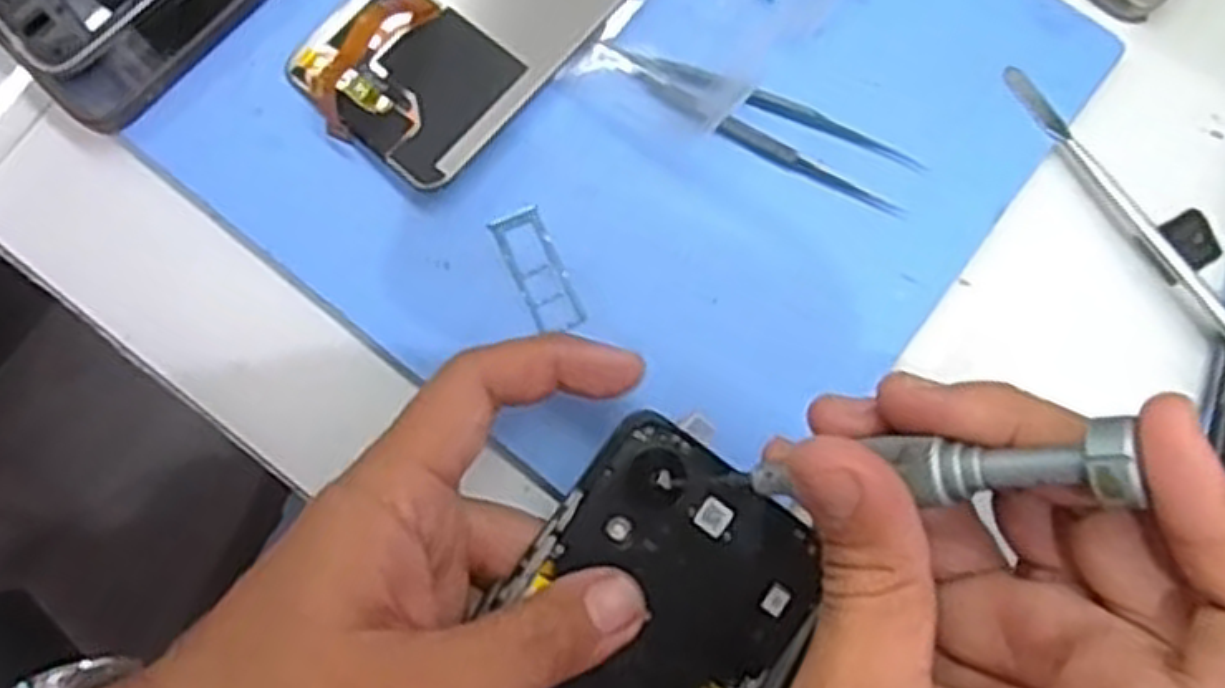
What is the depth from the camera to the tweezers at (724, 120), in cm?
34.4
